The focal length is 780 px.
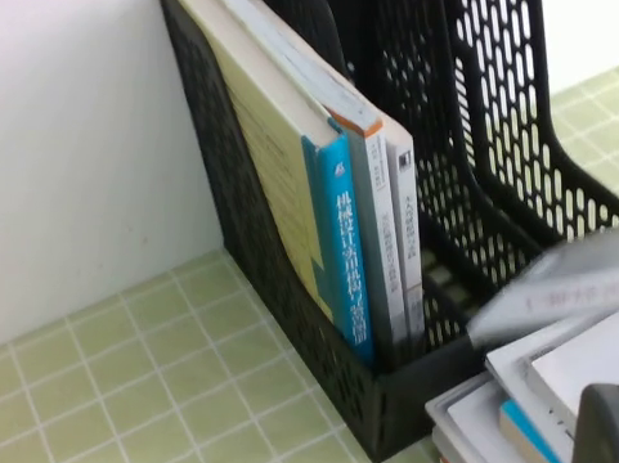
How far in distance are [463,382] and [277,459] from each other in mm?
149

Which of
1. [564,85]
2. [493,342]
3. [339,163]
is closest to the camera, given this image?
[339,163]

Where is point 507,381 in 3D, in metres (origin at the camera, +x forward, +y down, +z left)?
(0.503, 0.097, -0.128)

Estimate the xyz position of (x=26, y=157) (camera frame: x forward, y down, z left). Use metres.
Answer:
(0.571, -0.053, 0.202)

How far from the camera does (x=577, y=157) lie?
756 mm

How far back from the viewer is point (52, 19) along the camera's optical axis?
521 mm

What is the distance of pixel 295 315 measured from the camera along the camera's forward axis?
0.601 metres

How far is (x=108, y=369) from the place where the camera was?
2.098ft

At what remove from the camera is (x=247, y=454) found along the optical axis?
580 mm

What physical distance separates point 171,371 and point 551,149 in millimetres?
349

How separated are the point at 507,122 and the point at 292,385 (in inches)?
10.75

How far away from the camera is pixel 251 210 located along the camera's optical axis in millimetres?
582

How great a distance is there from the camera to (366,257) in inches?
18.56

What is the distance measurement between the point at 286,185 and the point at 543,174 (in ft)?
0.822

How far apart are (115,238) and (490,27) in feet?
1.137

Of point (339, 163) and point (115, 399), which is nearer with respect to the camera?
point (339, 163)

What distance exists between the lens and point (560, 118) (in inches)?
31.36

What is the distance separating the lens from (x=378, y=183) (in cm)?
42.0

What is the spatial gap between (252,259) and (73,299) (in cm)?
15.9

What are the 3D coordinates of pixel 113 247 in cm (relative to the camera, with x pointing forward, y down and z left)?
(66.1, 1.4, 16.3)

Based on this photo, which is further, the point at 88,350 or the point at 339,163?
the point at 88,350

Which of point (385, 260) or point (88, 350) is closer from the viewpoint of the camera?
point (385, 260)

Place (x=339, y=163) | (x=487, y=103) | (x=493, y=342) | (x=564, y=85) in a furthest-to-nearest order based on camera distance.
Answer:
(x=564, y=85) → (x=487, y=103) → (x=493, y=342) → (x=339, y=163)
